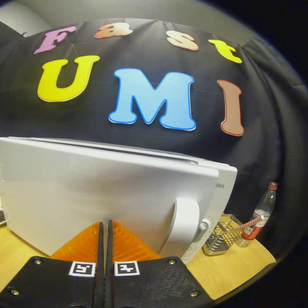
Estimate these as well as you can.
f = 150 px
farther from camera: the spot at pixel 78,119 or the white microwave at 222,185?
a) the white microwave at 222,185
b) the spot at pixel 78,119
b) the spot at pixel 78,119
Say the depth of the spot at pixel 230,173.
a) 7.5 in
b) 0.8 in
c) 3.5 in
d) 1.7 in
a) 7.5 in
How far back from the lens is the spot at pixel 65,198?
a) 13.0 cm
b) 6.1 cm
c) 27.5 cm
a) 13.0 cm
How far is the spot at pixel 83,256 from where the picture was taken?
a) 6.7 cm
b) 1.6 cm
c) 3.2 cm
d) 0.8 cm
a) 6.7 cm
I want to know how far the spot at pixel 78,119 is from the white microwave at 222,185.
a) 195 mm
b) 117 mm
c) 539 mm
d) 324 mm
c) 539 mm
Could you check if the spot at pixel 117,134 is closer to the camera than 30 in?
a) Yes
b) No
a) Yes
